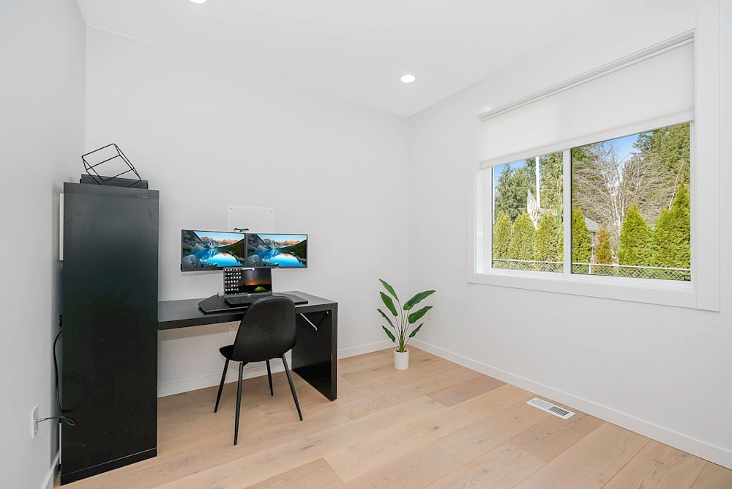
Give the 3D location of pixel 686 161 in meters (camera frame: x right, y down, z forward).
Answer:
(1.99, -0.51, 2.17)

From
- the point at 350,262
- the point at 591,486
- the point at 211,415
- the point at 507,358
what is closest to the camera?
the point at 591,486

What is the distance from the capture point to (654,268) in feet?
7.58

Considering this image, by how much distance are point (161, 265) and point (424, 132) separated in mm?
2969

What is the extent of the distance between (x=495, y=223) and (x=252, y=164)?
2358mm

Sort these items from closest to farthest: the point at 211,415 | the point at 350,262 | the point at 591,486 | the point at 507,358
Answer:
1. the point at 591,486
2. the point at 211,415
3. the point at 507,358
4. the point at 350,262

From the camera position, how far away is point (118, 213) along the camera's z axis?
6.24 feet

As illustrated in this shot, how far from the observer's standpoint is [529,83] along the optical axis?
114 inches

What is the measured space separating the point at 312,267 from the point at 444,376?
5.32ft

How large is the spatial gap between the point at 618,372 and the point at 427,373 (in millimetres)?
1499

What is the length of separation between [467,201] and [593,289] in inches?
52.8

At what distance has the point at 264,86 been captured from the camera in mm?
3223

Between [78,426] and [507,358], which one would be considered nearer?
[78,426]

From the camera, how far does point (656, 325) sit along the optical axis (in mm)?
2188

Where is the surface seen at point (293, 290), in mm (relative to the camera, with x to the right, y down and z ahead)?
(-701, 444, 3359)

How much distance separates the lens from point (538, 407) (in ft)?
8.56

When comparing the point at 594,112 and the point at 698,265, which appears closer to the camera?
the point at 698,265

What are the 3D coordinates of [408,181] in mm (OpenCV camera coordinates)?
(511, -764, 4234)

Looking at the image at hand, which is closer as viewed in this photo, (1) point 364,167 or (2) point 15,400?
(2) point 15,400

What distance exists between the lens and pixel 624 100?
2.40 metres

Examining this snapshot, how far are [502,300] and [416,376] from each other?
1045mm

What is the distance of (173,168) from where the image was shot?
2.79 metres

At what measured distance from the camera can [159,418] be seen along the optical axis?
96.2 inches
